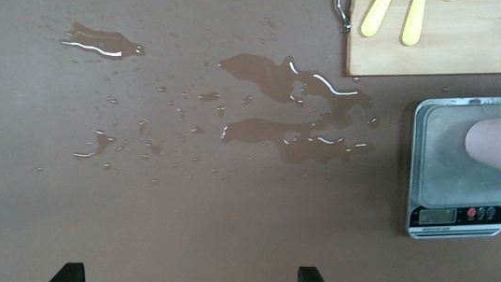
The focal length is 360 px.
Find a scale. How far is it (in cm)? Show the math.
Location: (459, 196)
Opposite edges: (458, 98), (458, 236)
Size in pixels = 236 - 98 = 138 px
Physical size ≈ 20.2 cm
Distance from the camera = focal length * physical size / size in pixels = 360 * 20.2 / 138 = 52.7 cm
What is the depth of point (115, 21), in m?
0.484
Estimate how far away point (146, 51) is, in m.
0.492
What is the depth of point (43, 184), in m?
0.520
